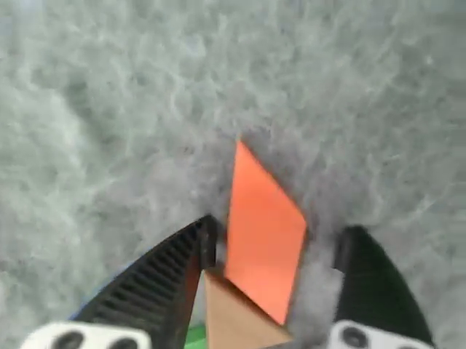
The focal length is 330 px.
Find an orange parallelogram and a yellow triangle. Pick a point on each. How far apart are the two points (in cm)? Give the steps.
Orange parallelogram: pixel (266, 223), depth ≈ 11.0 cm
Yellow triangle: pixel (238, 323), depth ≈ 12.6 cm
Gap in the image plane ≈ 4.2 cm
Depth gap = 12.6 - 11.0 = 1.6 cm
Total distance = √(gap in the image plane² + depth gap²) = √(4.2² + 1.6²) = 4.5 cm
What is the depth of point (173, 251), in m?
0.101
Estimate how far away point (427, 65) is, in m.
0.092
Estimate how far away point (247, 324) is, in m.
0.126
